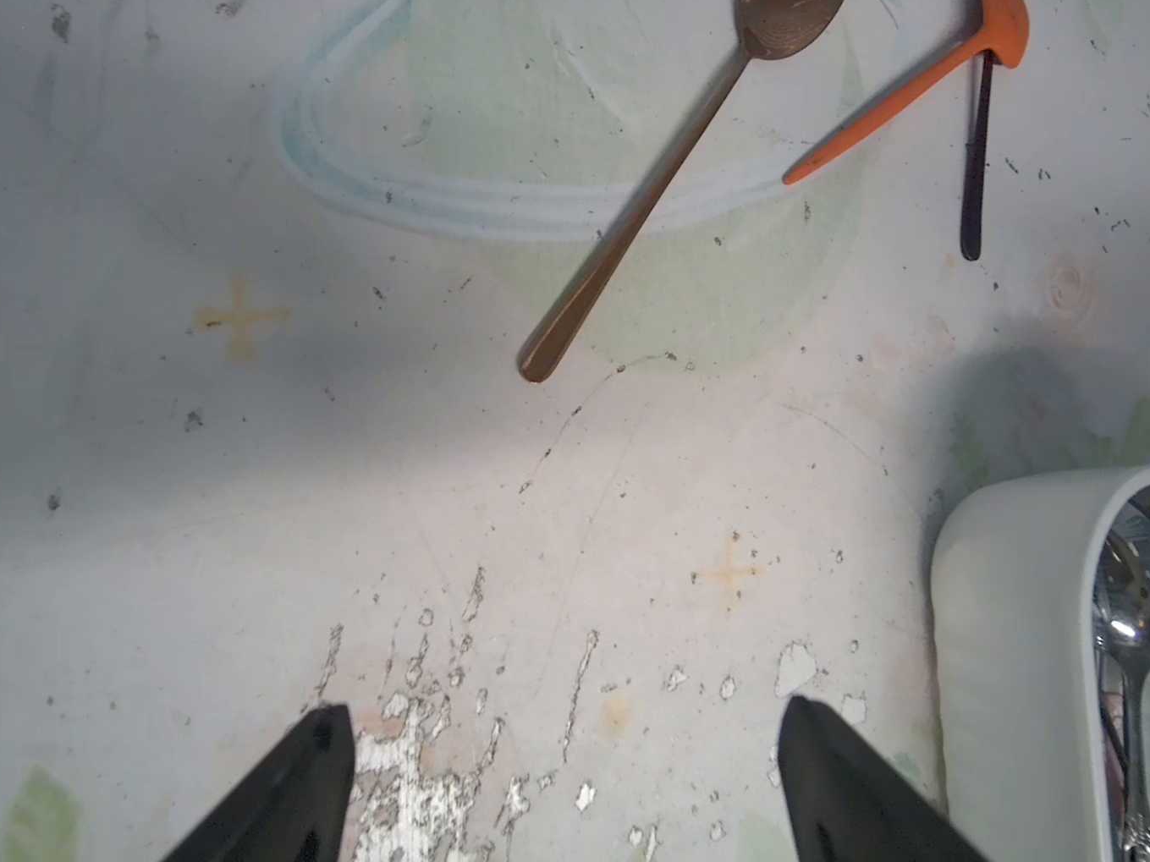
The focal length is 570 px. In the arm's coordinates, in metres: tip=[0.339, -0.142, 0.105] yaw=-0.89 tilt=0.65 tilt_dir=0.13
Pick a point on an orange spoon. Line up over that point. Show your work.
Orange spoon: pixel (1004, 35)
Going straight down, the gripper lands at: (464, 563)
Gap right in the image ≈ 0.244 m
Gap up in the image ≈ 0.210 m
Image right, in the arm's axes = (cos(yaw), sin(yaw)) = (cos(-0.89), sin(-0.89)) = (0.629, -0.777)
Image up, in the arm's axes = (-sin(yaw), cos(yaw)) = (0.777, 0.629)
Move = gap right · image right + gap up · image up = 0.244 · (0.629, -0.777) + 0.210 · (0.777, 0.629) = (0.317, -0.057) m
Target = tip + move = (0.339, -0.142) + (0.317, -0.057) = (0.656, -0.199) m
Distance to move = √(0.317² + (-0.057)²) = 0.322 m
Lined up to begin with (within 0.02 m)? 0.322 ≥ 0.02, so no
